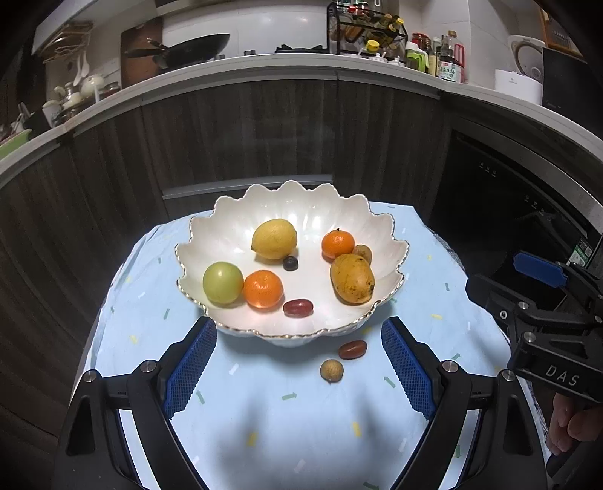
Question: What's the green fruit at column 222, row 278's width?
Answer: 1.8 inches

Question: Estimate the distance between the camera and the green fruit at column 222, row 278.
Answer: 9.3 inches

